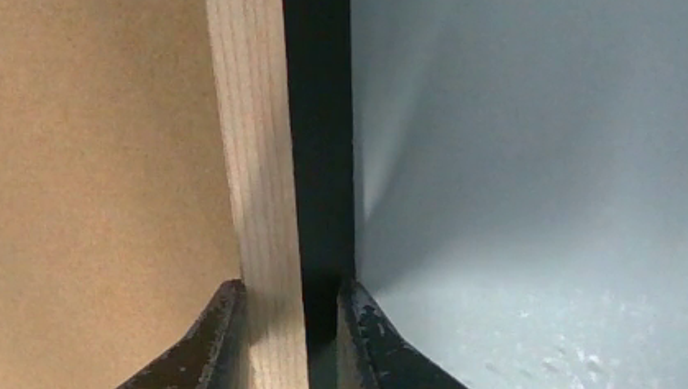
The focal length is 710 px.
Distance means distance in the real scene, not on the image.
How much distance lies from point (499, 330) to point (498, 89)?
50mm

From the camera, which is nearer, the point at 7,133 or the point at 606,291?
the point at 606,291

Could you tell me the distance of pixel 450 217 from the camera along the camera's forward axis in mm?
134

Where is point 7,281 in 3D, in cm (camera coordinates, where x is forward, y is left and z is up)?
(22.2, 11.0, -2.8)

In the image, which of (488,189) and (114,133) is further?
(114,133)

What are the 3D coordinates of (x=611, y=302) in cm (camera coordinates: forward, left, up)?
(12.5, -4.6, -1.9)

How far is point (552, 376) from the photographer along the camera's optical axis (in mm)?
139

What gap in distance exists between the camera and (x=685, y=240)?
0.114 metres

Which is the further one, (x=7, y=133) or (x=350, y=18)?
(x=7, y=133)

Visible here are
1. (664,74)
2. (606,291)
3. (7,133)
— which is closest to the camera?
(664,74)

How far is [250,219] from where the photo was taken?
0.434ft

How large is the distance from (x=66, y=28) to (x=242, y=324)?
8.0 cm

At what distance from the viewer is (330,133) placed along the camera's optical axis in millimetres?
128

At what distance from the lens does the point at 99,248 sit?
7.31 inches

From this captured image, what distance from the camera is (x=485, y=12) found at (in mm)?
113

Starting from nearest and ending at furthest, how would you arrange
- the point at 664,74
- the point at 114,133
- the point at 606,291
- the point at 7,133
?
the point at 664,74
the point at 606,291
the point at 114,133
the point at 7,133

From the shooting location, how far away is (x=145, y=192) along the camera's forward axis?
6.51 inches

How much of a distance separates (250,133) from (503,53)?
4.4 centimetres

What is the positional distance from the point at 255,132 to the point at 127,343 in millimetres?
107

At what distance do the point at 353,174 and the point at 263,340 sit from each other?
1.58 inches

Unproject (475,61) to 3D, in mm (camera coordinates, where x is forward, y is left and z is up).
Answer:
(117, -21, 22)

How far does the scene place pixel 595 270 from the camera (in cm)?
12.4

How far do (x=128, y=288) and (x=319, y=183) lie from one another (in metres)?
0.083
